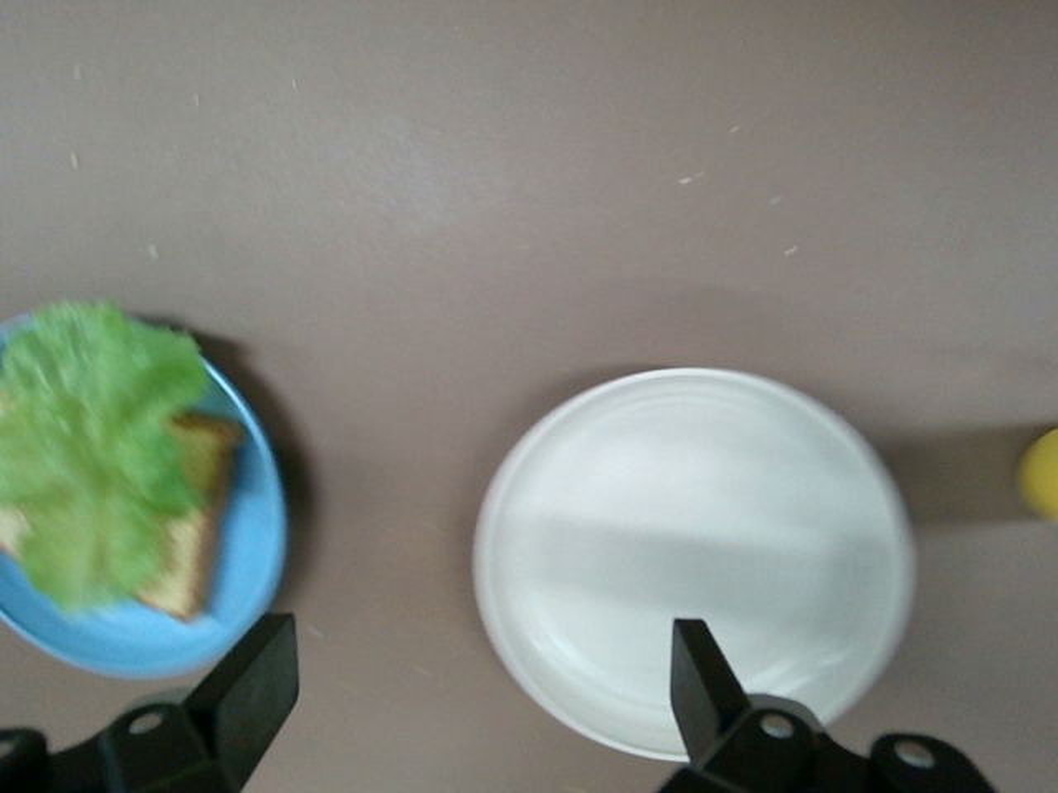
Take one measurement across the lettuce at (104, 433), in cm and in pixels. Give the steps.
Real size ≈ 15.7 cm
Endpoints: (104, 304), (104, 603)
Size in pixels = 603 - 304 = 299 px
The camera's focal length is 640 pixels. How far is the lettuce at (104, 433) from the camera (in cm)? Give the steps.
Depth = focal length * real size / size in pixels = 640 * 15.7 / 299 = 33.6 cm
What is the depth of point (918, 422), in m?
0.299
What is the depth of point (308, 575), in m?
0.352
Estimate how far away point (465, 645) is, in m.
0.348
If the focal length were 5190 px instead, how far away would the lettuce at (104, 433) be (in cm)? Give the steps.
Depth = focal length * real size / size in pixels = 5190 * 15.7 / 299 = 272.5 cm
